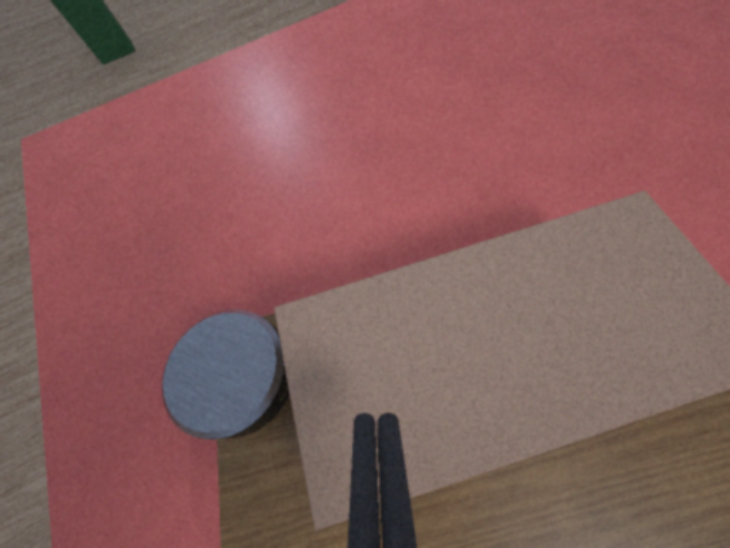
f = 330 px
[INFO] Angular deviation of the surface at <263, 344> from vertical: 90°
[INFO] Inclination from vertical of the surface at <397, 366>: 90°
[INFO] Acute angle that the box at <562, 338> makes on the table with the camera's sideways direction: 17°
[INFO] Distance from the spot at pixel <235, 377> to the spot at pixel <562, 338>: 194 millimetres
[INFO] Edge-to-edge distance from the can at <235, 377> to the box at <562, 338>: 11 millimetres
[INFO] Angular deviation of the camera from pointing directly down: 26°
